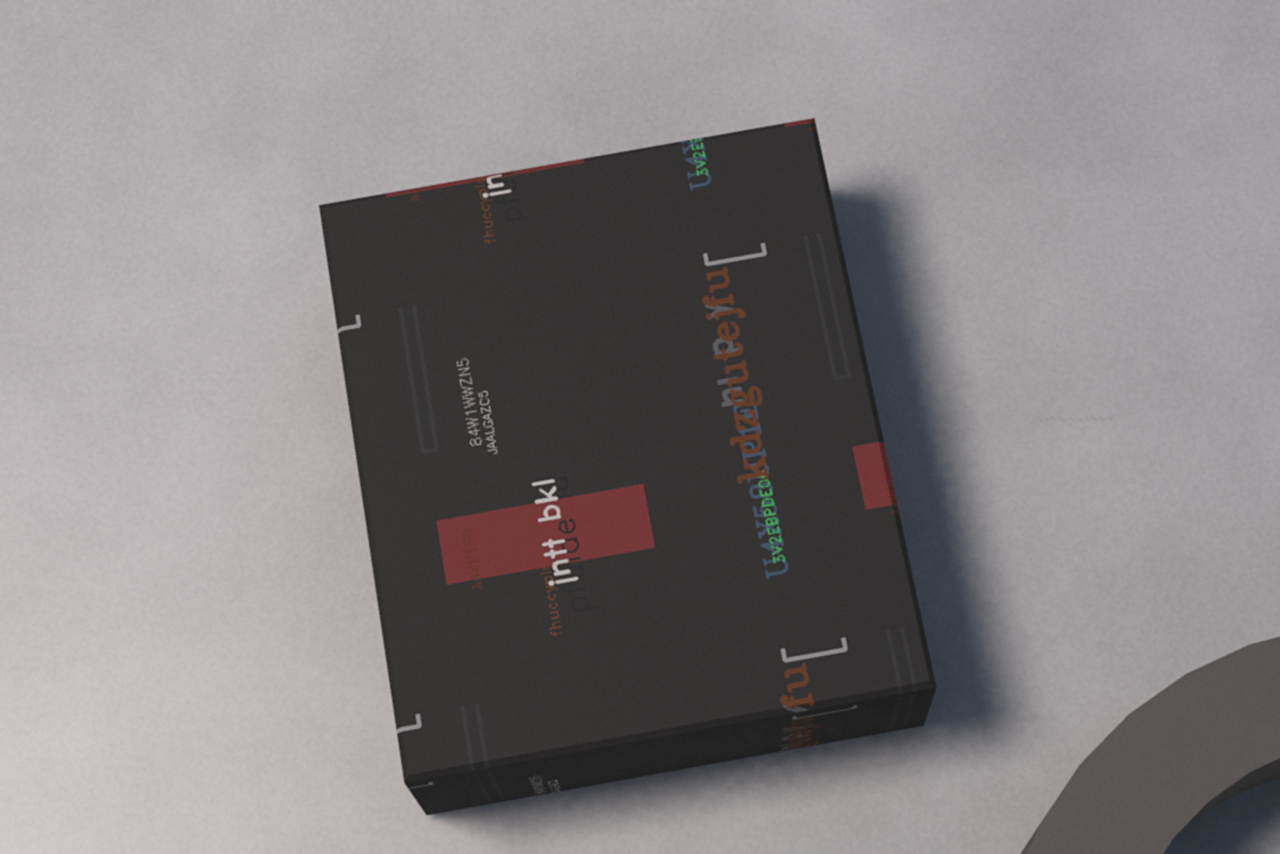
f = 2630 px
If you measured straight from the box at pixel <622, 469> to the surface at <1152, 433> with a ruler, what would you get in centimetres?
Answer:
About 8.0 centimetres
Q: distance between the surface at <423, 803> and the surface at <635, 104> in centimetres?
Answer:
About 11.1 centimetres
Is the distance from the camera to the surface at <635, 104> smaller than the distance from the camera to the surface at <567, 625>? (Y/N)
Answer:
N
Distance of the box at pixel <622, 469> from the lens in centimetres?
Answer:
About 34.7 centimetres
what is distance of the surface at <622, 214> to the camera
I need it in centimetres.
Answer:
About 35.9 centimetres
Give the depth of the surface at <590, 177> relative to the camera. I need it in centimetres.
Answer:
About 36.0 centimetres
